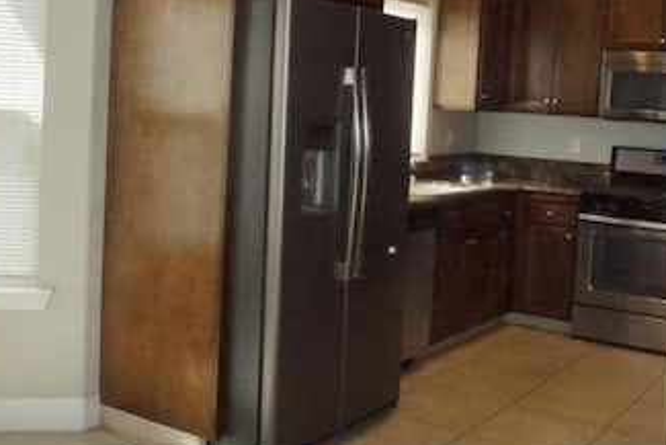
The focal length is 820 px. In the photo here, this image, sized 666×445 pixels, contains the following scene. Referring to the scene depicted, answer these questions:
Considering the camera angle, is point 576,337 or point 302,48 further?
point 576,337

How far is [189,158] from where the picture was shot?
3242 mm

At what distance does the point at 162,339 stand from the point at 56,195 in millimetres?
744

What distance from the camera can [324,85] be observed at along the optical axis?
126 inches

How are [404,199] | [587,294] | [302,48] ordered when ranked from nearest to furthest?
[302,48] → [404,199] → [587,294]

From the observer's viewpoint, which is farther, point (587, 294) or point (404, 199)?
point (587, 294)

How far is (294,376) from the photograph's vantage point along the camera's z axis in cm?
327

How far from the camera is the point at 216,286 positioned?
3221 millimetres

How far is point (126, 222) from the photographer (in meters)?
3.50

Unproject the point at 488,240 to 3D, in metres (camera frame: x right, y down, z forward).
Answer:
(1.00, 0.12, 5.23)

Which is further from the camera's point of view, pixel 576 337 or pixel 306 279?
pixel 576 337

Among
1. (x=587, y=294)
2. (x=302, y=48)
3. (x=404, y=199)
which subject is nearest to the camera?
(x=302, y=48)

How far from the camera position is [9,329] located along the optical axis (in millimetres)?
3553

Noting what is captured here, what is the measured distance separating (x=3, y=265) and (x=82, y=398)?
2.13 feet

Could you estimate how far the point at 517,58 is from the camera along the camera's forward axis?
5.66 m

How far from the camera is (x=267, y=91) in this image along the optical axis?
3.09m

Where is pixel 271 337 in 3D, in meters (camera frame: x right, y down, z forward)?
(-0.23, 0.43, 3.19)

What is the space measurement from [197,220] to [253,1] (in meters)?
0.87

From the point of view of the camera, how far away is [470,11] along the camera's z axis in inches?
214

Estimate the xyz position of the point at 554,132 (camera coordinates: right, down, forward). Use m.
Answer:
(1.63, -0.66, 5.88)

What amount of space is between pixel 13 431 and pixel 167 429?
66cm

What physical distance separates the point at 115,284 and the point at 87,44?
39.5 inches

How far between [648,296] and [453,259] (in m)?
1.26
